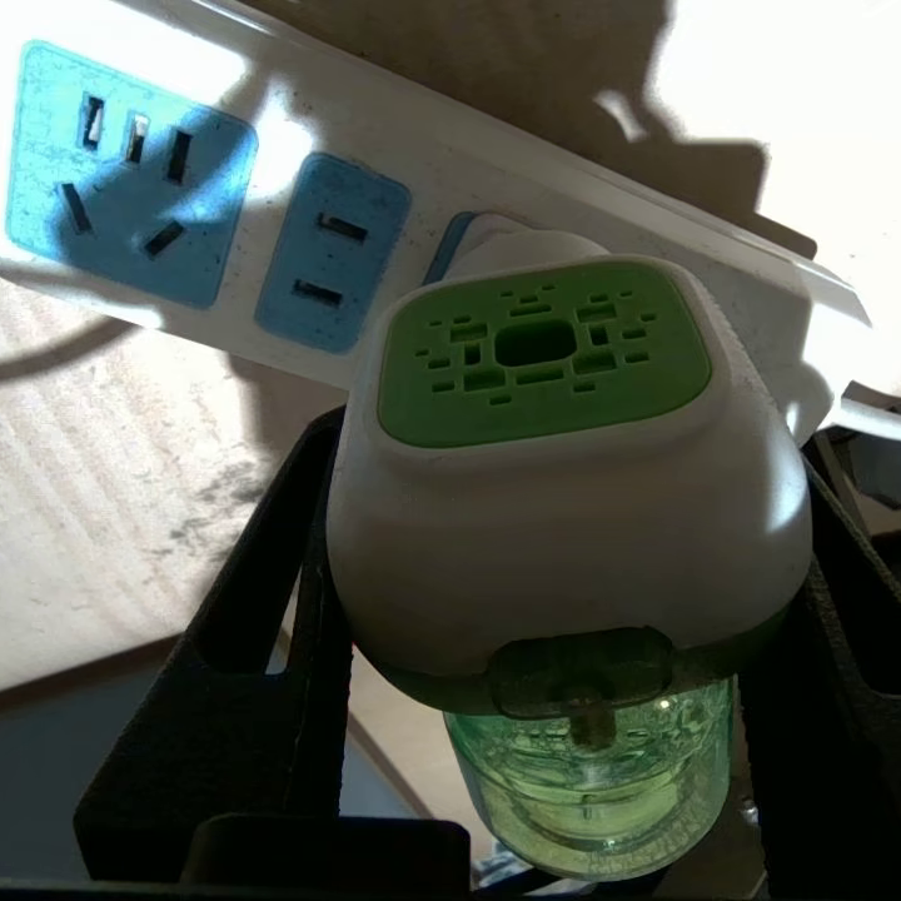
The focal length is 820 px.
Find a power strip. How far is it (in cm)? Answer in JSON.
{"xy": [168, 160], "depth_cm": 13.3}
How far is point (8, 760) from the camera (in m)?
1.34
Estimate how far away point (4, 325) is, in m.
0.18
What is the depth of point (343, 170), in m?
0.14
